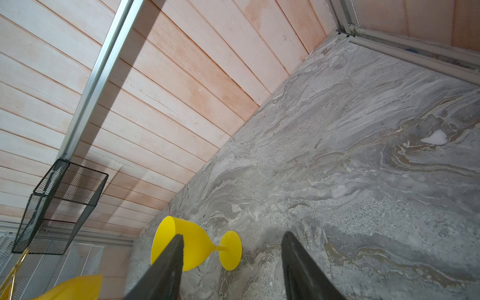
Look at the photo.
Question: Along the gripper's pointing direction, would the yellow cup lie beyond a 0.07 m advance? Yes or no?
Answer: Yes

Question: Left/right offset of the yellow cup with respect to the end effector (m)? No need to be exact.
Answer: 0.06 m to the left

